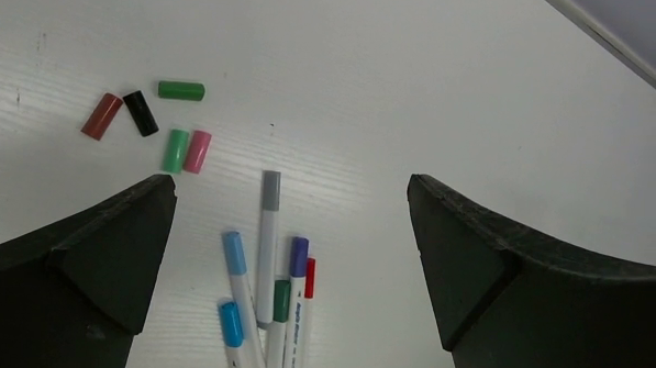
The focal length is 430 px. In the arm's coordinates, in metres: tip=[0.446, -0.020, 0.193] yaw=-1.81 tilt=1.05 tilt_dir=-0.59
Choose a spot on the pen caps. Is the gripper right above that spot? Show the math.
Pen caps: pixel (180, 90)
Spot straight below the gripper: (172, 173)
Offset right in the picture ≈ 0.003 m
Offset up in the picture ≈ 0.057 m
Picture right, in the arm's axes = (cos(yaw), sin(yaw)) = (cos(-1.81), sin(-1.81)) = (-0.237, -0.972)
Picture up, in the arm's axes = (-sin(yaw), cos(yaw)) = (0.972, -0.237)
Move = offset right * picture right + offset up * picture up = 0.003 * (-0.237, -0.972) + 0.057 * (0.972, -0.237) = (0.055, -0.016) m
New position = tip + move = (0.446, -0.020) + (0.055, -0.016) = (0.501, -0.036) m
Length of the move = sqrt(0.055^2 + (-0.016)^2) = 0.057 m
Lined up (within 0.02 m)? 0.057 >= 0.02, so no
